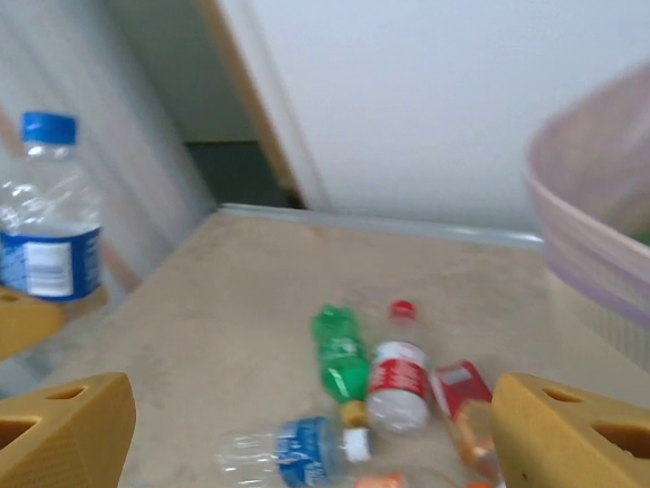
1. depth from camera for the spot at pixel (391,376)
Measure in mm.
I'd estimate 461 millimetres.
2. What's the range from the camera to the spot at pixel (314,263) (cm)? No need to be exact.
75 centimetres from the camera.
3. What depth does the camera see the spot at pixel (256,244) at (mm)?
I'd say 854 millimetres.
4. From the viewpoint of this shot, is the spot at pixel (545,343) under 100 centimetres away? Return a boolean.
True
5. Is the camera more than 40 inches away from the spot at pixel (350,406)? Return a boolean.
False
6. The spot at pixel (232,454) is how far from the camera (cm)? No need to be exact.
Roughly 53 centimetres.
